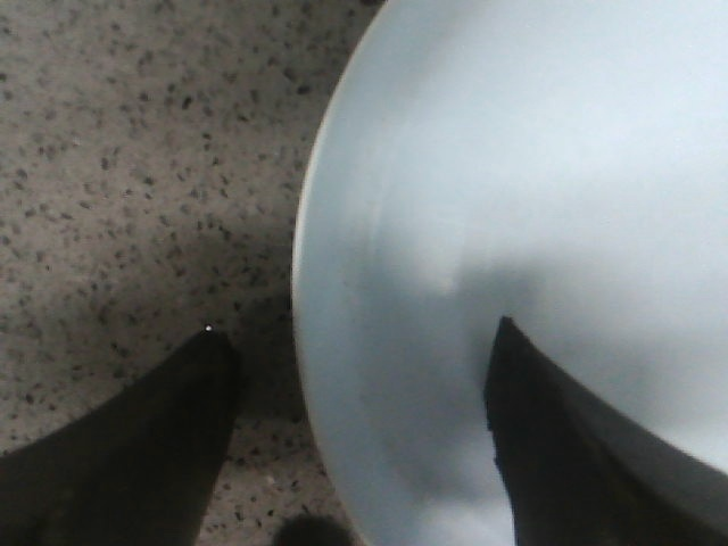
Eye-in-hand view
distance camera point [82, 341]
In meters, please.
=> About 0.127 m.
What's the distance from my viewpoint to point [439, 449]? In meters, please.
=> About 0.130 m.
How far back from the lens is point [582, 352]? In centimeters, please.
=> About 12.8 cm.
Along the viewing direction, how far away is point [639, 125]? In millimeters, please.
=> About 124 mm.
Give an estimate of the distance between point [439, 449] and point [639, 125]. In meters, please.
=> About 0.086 m.
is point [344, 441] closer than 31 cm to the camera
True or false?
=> True.
